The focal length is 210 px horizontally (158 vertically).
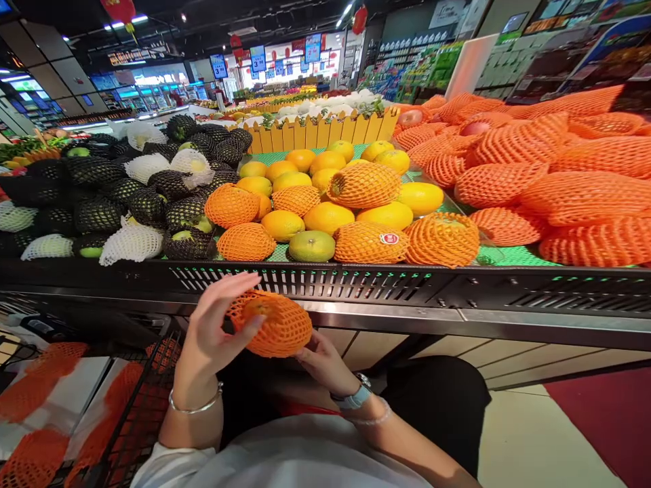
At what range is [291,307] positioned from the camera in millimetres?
247

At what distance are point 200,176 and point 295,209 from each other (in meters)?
0.23

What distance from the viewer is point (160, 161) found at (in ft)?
1.33

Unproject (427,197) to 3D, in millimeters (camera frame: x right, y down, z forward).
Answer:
(164, -106, 445)

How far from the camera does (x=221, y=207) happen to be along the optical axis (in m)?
0.32

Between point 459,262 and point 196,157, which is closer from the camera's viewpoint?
point 459,262

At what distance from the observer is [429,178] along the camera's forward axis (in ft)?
1.85

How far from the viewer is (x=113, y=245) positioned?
27.4cm

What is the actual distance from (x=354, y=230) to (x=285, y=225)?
113 millimetres

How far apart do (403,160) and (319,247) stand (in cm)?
37.6

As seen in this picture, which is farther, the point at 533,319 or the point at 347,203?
the point at 533,319

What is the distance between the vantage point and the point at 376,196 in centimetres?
36.2

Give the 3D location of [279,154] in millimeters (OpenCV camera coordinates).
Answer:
(-127, -327, 589)

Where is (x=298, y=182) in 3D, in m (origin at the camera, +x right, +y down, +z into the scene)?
(-0.061, -0.182, 0.483)

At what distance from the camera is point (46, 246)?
10.62 inches

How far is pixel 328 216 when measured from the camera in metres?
0.38

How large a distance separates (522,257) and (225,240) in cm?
47.0

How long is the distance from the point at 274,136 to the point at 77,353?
1037 mm

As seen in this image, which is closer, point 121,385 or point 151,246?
point 151,246

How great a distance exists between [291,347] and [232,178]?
48.5 centimetres

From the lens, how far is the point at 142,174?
36.7 centimetres
